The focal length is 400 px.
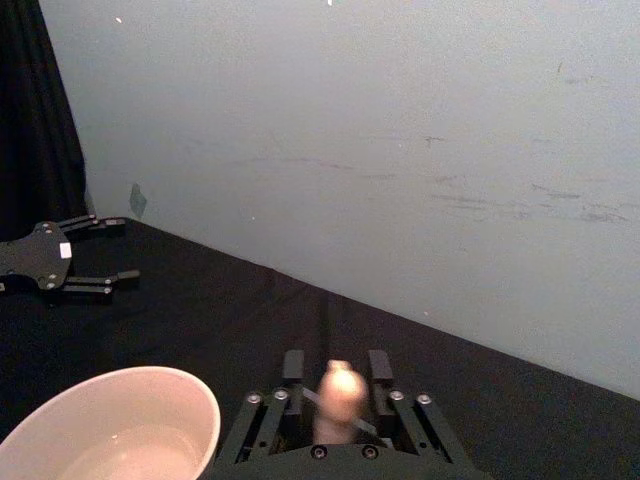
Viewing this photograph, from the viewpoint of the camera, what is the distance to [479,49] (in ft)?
1.177

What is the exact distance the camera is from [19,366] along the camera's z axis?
0.412 meters

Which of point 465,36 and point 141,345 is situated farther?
point 141,345

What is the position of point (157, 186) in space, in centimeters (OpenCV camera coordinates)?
(-30.5, -10.2, 74.7)

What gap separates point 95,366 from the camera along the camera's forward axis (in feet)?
1.356

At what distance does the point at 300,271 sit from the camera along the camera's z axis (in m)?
0.585

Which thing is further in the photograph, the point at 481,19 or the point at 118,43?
the point at 118,43

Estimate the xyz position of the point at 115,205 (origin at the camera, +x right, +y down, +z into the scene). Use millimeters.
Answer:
(-449, -77, 869)

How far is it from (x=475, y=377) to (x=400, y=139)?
0.853ft

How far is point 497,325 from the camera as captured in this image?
430 mm

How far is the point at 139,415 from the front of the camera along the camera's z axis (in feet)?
0.978

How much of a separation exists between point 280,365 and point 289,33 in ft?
1.268

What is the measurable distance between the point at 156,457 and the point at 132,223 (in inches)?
24.38

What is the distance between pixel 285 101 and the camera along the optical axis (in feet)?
1.668

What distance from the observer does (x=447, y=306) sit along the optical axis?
0.460m

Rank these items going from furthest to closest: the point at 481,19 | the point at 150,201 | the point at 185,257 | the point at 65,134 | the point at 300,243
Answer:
the point at 65,134 → the point at 150,201 → the point at 185,257 → the point at 300,243 → the point at 481,19

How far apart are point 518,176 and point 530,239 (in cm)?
6.3

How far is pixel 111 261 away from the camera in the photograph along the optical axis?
64.4 cm

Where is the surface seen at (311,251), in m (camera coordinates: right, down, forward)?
(-0.009, 0.016, 0.562)

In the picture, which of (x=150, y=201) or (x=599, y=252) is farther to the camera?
(x=150, y=201)

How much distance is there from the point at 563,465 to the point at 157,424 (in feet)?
1.052

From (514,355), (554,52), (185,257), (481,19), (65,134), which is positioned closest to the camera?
(554,52)

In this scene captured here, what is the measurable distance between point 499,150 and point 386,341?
23.3 centimetres
